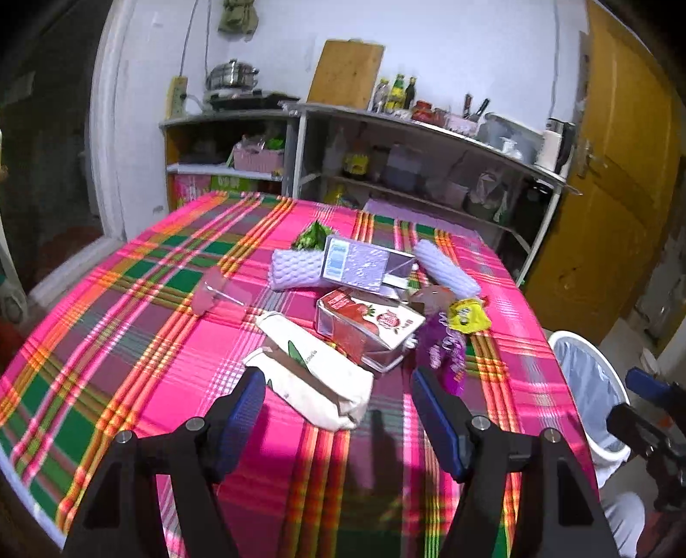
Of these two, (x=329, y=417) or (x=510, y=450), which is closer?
(x=510, y=450)

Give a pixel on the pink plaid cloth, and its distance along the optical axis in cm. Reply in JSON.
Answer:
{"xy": [140, 344], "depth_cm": 17.1}

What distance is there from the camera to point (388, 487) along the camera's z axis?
120 millimetres

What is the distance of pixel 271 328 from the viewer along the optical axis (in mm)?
163

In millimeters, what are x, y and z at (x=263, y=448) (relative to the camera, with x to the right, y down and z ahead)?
(-48, 101, 131)

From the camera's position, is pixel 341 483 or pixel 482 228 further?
pixel 482 228

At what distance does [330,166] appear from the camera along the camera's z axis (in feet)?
3.914

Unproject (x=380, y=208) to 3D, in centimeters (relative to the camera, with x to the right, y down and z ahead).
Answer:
(16.1, -30.9, 112.1)

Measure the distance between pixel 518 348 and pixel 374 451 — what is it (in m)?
0.204

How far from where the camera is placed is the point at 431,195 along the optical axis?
115.7 cm

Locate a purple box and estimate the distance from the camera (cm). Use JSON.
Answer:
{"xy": [365, 266], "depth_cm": 20.7}

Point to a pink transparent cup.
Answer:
(209, 292)

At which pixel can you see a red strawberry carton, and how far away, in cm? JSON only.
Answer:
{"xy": [369, 326], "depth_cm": 18.6}

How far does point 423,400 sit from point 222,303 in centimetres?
20.2

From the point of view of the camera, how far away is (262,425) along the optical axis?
0.472 ft

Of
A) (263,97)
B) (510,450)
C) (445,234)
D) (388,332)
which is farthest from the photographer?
(263,97)

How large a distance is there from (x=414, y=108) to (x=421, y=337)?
4.076 ft

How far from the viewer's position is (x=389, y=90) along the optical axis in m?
1.044

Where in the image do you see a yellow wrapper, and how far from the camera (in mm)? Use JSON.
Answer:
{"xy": [468, 316], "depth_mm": 233}

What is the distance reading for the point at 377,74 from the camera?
3.376 ft

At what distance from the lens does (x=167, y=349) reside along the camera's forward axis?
0.575 ft

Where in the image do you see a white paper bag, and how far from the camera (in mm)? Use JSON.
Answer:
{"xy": [313, 378], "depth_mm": 155}

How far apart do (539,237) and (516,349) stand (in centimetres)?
87.4
